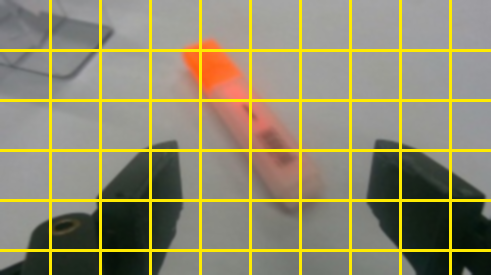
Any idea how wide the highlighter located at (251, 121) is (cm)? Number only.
2.2
